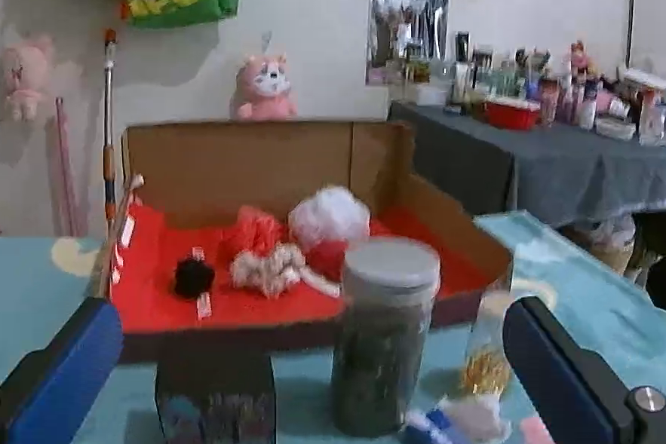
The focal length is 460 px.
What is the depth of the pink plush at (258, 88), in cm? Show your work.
Actual size ≈ 16.5 cm
Opposite edges: (236, 89), (290, 87)
Apparent size = √((290 − 236)² + (89 − 87)²) = 54 px
Distance = focal length × actual size / apparent size = 460 × 16.5 / 54 = 140.6 cm
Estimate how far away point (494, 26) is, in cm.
156.3
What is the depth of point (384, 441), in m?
0.267
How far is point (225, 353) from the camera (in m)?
0.259
